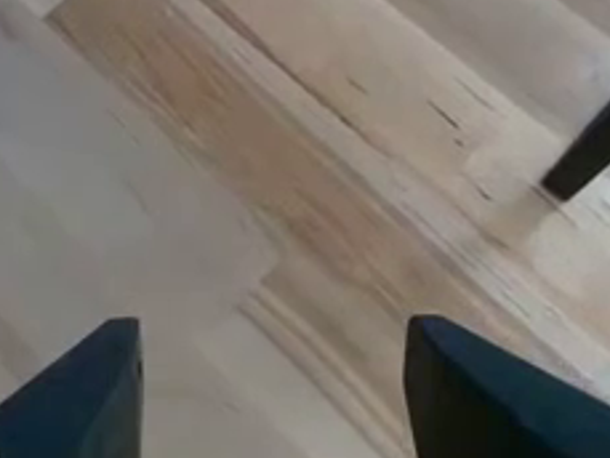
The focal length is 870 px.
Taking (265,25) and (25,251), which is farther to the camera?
(265,25)

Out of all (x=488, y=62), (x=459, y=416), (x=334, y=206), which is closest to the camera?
(x=459, y=416)

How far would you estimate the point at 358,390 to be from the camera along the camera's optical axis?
0.266 meters

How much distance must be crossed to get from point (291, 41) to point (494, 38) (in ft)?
0.234

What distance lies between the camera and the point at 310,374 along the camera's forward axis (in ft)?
0.870

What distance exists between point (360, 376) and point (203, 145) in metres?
0.089

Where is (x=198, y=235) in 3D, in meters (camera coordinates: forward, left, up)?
(0.273, 0.034, -0.002)

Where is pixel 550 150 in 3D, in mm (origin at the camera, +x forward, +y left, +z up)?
(299, -81, 27)

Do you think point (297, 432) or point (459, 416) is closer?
point (459, 416)

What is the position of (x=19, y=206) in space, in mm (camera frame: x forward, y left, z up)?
(269, 92, 7)

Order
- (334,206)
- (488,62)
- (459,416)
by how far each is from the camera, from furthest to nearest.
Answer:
(488,62)
(334,206)
(459,416)

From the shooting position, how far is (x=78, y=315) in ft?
0.855

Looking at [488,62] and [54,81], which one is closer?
[54,81]

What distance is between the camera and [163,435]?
25.4cm

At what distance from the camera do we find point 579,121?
30.4 cm

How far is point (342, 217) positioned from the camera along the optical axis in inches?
11.10

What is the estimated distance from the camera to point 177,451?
0.829ft

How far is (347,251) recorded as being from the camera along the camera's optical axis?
0.279 m

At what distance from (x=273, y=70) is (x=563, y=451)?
0.236 m

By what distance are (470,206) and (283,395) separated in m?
0.087

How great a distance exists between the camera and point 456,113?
29.9cm

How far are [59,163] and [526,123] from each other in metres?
0.157

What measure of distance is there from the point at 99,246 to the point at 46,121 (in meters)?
0.047
